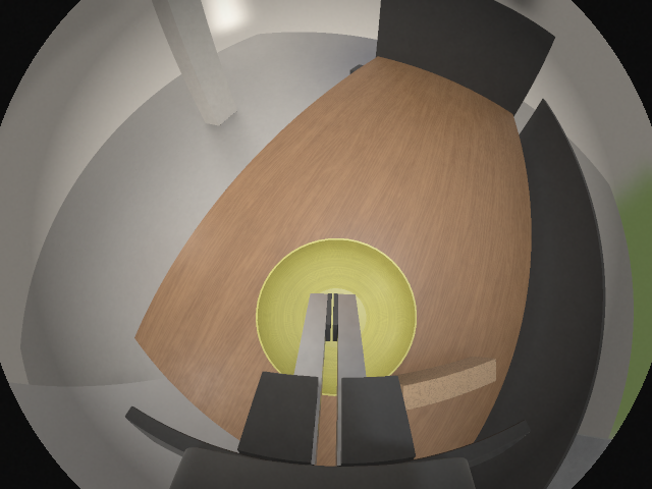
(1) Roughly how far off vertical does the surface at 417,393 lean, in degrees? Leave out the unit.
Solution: 90
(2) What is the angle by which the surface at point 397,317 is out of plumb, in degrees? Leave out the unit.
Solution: 44
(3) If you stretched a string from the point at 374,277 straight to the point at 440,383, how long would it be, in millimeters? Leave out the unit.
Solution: 210
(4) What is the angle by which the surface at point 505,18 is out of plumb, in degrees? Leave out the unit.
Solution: 0
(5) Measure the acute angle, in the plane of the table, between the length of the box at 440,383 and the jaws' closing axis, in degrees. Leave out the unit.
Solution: 5
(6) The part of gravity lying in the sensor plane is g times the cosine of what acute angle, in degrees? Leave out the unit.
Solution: 68
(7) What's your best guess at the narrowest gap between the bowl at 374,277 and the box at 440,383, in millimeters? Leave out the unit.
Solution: 26
